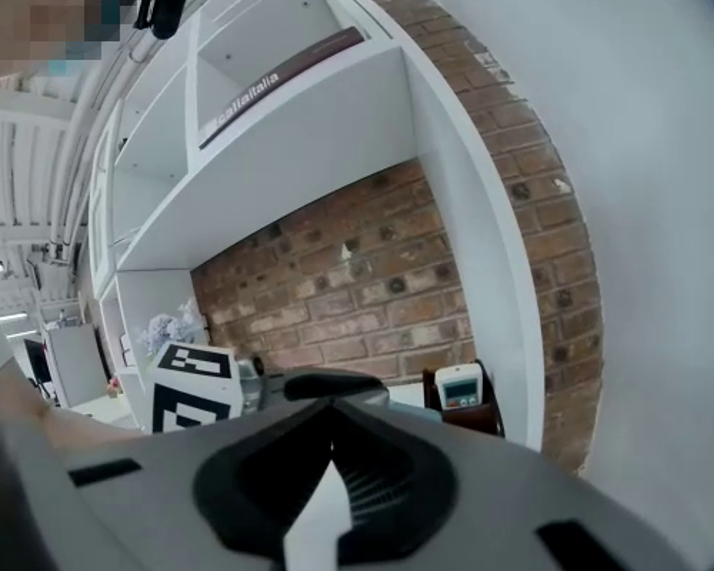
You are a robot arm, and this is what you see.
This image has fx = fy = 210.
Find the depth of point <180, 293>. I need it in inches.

20.2 in

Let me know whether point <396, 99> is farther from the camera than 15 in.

Nope

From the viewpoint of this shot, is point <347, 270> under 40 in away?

Yep

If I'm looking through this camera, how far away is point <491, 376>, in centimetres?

27.3 cm

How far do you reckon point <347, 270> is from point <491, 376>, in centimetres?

35.3 cm

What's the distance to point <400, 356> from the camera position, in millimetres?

477 mm

